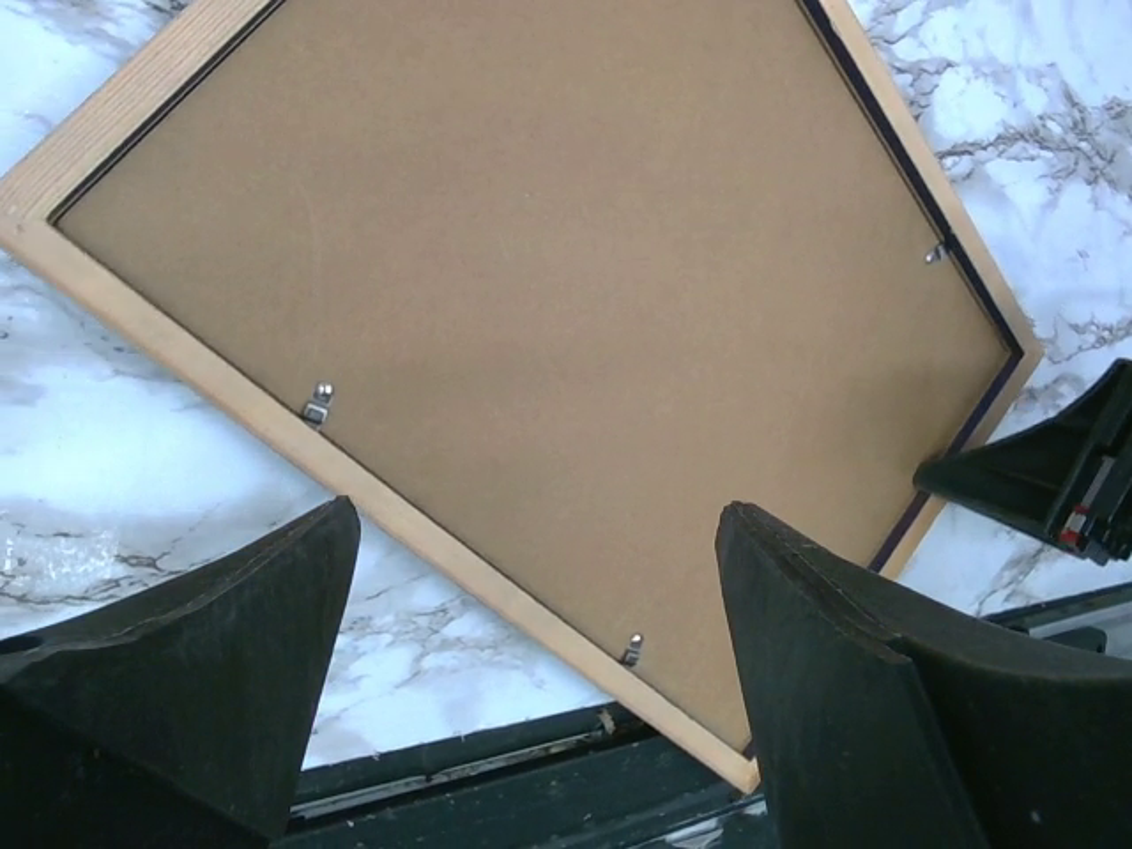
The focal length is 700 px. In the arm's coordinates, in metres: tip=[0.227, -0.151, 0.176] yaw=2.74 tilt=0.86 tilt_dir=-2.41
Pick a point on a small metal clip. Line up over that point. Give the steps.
Small metal clip: at (315, 411)
Where the gripper would land: (392, 439)
Offset right in the picture: about -0.031 m
Offset up in the picture: about 0.013 m
Picture right, in the arm's axes = (cos(yaw), sin(yaw)) = (cos(2.74), sin(2.74)) = (-0.920, 0.391)
Picture up, in the arm's axes = (-sin(yaw), cos(yaw)) = (-0.391, -0.920)
Move = offset right * picture right + offset up * picture up = -0.031 * (-0.920, 0.391) + 0.013 * (-0.391, -0.920) = (0.023, -0.024) m
Target = tip + move = (0.227, -0.151) + (0.023, -0.024) = (0.250, -0.175) m
Length of the move = sqrt(0.023^2 + (-0.024)^2) = 0.033 m
Already lined up (within 0.02 m)? 0.033 >= 0.02, so no
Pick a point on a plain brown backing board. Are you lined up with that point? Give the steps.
Plain brown backing board: at (591, 252)
Where the gripper would land: (392, 439)
Offset right in the picture: about 0.092 m
Offset up in the picture: about 0.080 m
Picture right, in the arm's axes = (cos(yaw), sin(yaw)) = (cos(2.74), sin(2.74)) = (-0.920, 0.391)
Picture up, in the arm's axes = (-sin(yaw), cos(yaw)) = (-0.391, -0.920)
Move = offset right * picture right + offset up * picture up = 0.092 * (-0.920, 0.391) + 0.080 * (-0.391, -0.920) = (-0.116, -0.038) m
Target = tip + move = (0.227, -0.151) + (-0.116, -0.038) = (0.111, -0.189) m
Length of the move = sqrt((-0.116)^2 + (-0.038)^2) = 0.122 m
Lined up (within 0.02 m)? 0.122 >= 0.02, so no
